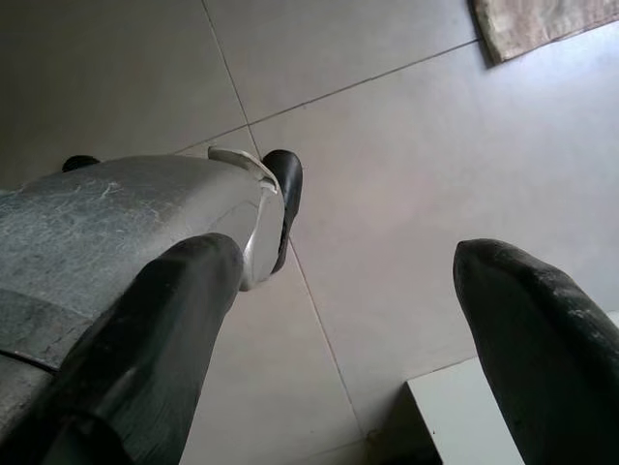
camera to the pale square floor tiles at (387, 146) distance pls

62.2 cm.

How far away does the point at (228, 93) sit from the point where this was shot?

Around 60.1 cm.

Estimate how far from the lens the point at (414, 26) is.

58.6 cm or so.

